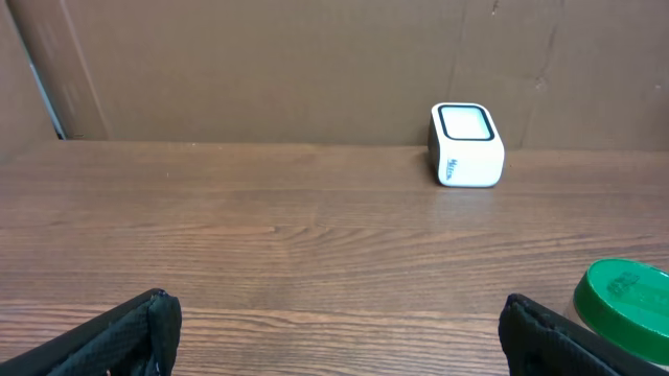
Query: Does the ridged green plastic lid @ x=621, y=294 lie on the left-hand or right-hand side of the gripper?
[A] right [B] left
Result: [A] right
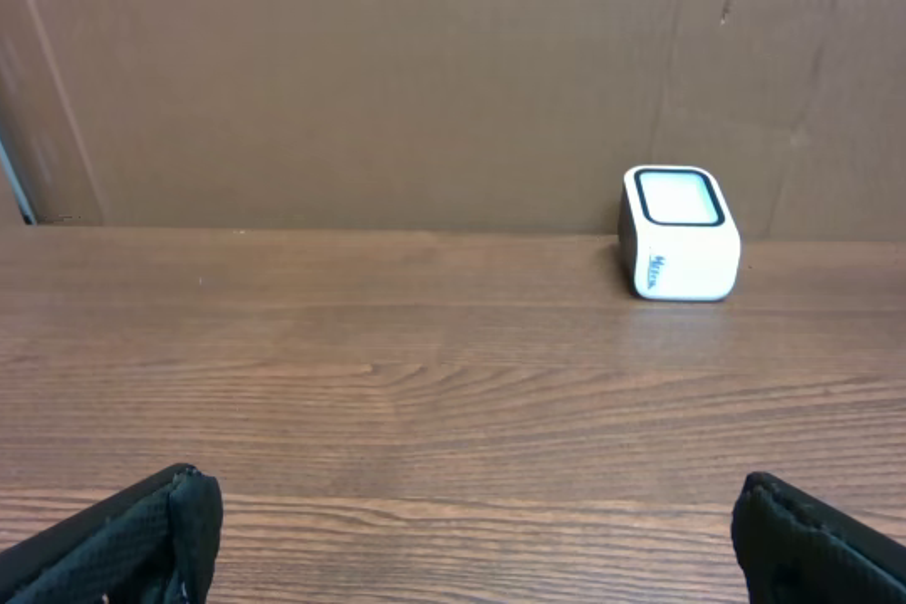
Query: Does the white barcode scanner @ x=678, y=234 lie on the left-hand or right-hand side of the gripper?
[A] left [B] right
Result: [B] right
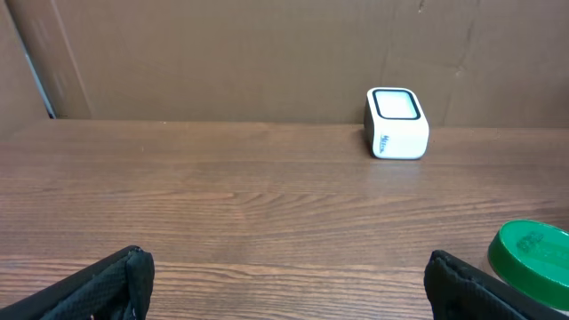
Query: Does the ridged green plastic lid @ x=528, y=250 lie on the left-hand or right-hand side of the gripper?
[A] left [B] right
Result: [B] right
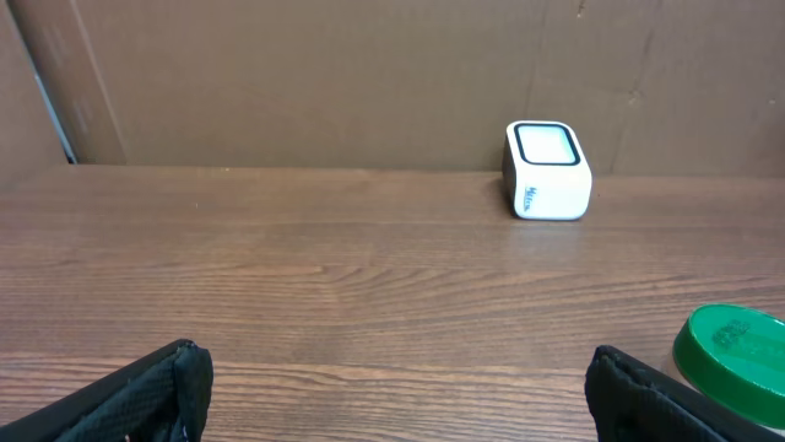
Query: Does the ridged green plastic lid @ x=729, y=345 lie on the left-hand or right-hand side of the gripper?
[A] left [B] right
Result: [B] right
